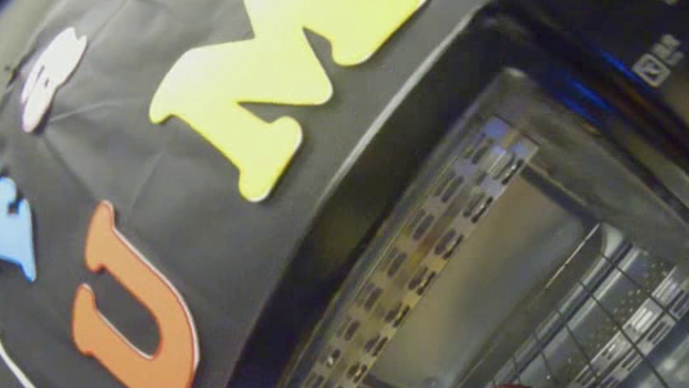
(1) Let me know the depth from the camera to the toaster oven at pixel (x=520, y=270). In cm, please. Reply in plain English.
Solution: 28 centimetres or so.
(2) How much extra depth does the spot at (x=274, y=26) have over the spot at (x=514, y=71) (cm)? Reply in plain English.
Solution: By about 44 centimetres.
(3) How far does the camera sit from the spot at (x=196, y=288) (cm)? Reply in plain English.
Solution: It's roughly 53 centimetres from the lens.
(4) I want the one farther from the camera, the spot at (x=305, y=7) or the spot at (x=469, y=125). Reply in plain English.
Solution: The spot at (x=305, y=7) is further away.
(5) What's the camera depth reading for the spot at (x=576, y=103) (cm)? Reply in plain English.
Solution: Around 7 centimetres.
